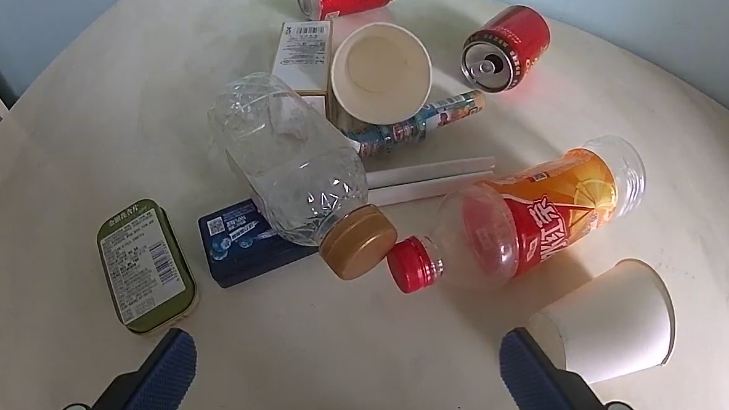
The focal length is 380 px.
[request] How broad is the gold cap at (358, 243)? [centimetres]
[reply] About 3.8 cm.
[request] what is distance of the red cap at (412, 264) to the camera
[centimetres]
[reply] About 20.1 cm.
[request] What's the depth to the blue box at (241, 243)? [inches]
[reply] About 9.2 in.
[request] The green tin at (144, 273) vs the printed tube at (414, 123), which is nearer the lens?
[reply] The green tin.
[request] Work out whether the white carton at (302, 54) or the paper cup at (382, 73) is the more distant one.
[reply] The white carton.
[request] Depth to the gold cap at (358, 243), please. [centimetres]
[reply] About 18.3 cm.
